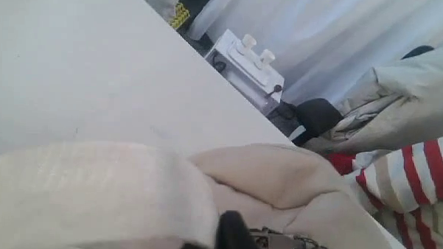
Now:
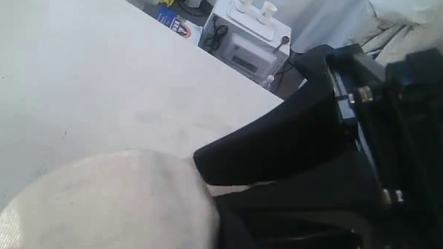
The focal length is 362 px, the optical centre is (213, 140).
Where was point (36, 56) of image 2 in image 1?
[57, 44]
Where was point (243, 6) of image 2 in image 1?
[244, 48]
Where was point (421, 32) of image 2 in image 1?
[417, 106]
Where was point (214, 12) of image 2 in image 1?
[215, 47]
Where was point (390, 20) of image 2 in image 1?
[390, 88]
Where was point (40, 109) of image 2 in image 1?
[52, 99]
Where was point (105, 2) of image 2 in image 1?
[133, 8]
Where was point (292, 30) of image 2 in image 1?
[286, 81]
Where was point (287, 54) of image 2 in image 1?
[277, 102]
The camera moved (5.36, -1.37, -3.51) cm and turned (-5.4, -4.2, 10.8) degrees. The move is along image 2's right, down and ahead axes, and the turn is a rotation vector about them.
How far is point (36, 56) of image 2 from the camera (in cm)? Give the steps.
Match in image 1: (57, 44)
Lens distortion: small
Without the rotation = (57, 44) rotated by (5.4, 4.2, -10.8) degrees = (66, 39)
Parallax in x = 66 - 36 = 30 px
Pixels from centre = 66 - 213 = -147 px
Depth = (focal length * move right - pixels from centre * move ahead) / parallax = (362 * 5.36 - (-147) * (-3.51)) / 30 = (1940.32 - 515.97) / 30 = 1424.35 / 30 = 47.5 cm
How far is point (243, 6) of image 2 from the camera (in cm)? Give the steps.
Match in image 1: (244, 48)
Lens distortion: small
Without the rotation = (244, 48) rotated by (5.4, 4.2, -10.8) degrees = (250, 3)
Parallax in x = 250 - 243 = 7 px, too small to triangulate
Estimated depth: about 300.9 cm
